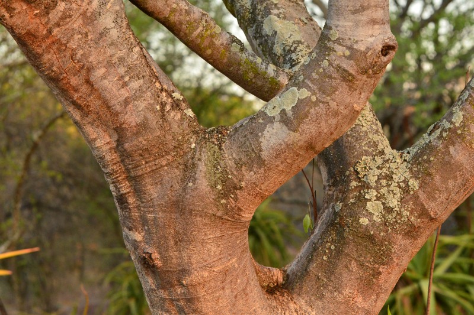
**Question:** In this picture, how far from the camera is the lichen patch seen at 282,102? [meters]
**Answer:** ~1.200m

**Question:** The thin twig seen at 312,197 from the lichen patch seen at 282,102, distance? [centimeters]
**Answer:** ~40.0cm

